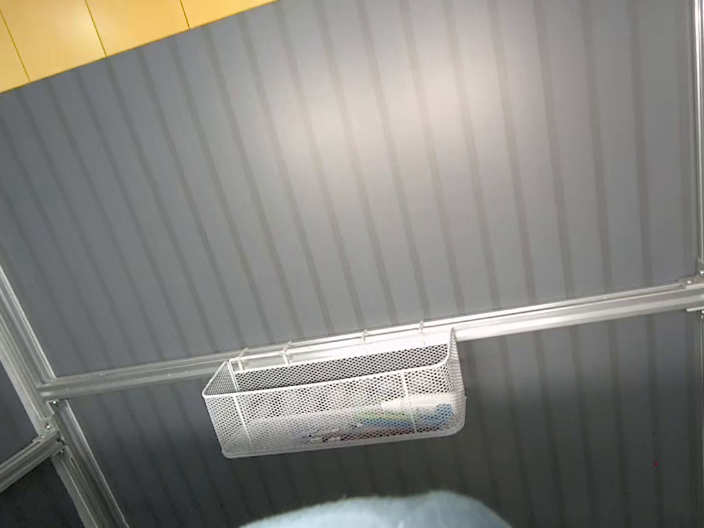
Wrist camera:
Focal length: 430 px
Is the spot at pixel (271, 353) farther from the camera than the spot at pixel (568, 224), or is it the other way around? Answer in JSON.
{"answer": "spot at pixel (271, 353)"}

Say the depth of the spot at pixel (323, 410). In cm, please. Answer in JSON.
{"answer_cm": 66.1}

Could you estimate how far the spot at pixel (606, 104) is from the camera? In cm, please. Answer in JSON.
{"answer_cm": 53.9}

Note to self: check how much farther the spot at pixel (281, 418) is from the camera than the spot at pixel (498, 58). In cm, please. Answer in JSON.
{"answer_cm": 11.3}

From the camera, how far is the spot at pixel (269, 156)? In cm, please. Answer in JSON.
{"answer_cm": 69.7}

